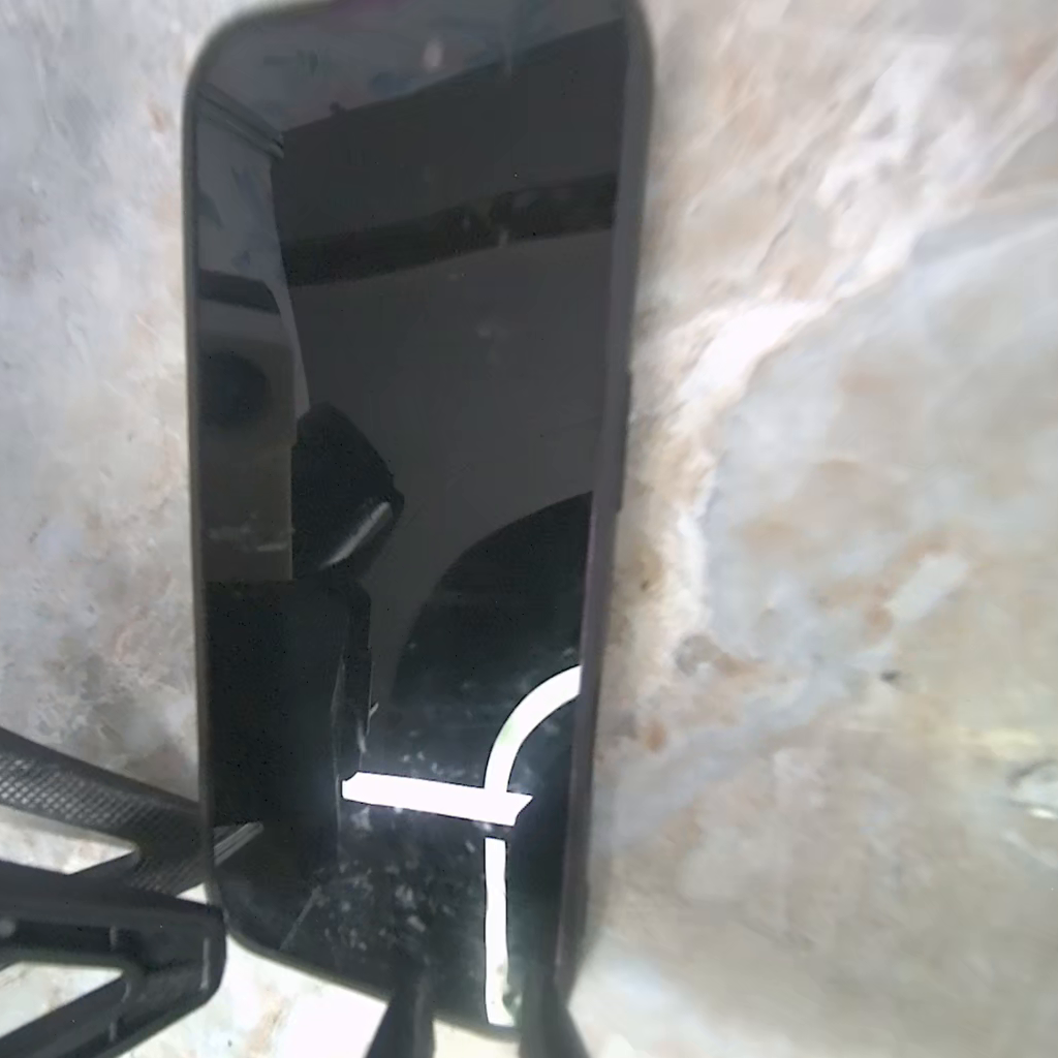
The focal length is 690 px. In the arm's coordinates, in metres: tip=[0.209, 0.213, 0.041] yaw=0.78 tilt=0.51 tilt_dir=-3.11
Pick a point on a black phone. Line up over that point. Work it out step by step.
Black phone: at (414, 148)
Spot straight below the gripper: (526, 919)
Gap right in the picture ≈ -0.018 m
Gap up in the picture ≈ 0.117 m
Picture right, in the arm's axes = (cos(yaw), sin(yaw)) = (cos(0.78), sin(0.78)) = (0.711, 0.703)
Picture up, in the arm's axes = (-sin(yaw), cos(yaw)) = (-0.703, 0.711)
Move = gap right × picture right + gap up × picture up = -0.018 × (0.711, 0.703) + 0.117 × (-0.703, 0.711) = (-0.095, 0.071) m
Goal = tip + move = (0.209, 0.213) + (-0.095, 0.071) = (0.114, 0.284) m
Length of the move = √((-0.095)² + 0.071²) = 0.119 m
Lined up to begin with (within 0.02 m)? 0.119 ≥ 0.02, so no
